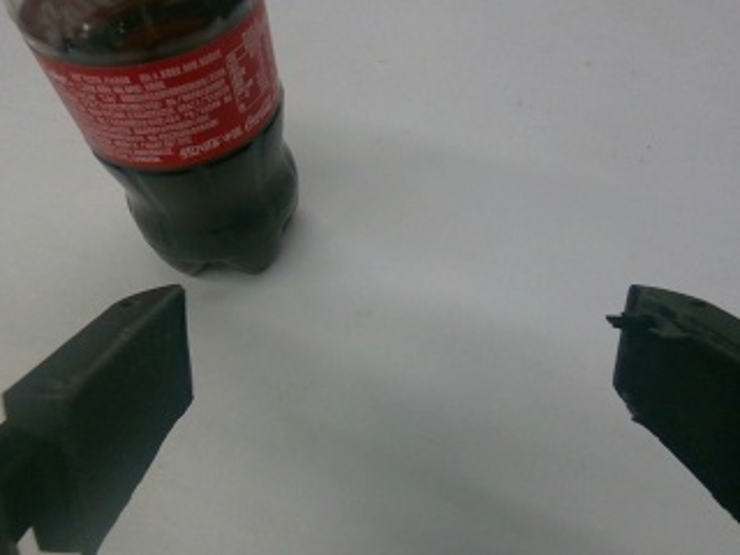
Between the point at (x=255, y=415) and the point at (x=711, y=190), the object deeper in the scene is the point at (x=711, y=190).
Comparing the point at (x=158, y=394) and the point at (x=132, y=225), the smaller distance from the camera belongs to the point at (x=158, y=394).
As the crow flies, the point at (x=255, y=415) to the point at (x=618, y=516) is 4.4 inches.
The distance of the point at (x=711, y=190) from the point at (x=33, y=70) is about 13.5 inches.
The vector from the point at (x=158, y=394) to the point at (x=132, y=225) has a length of 5.8 inches.
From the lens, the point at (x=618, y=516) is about 5.7 inches away.
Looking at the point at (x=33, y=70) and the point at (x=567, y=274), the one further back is the point at (x=33, y=70).
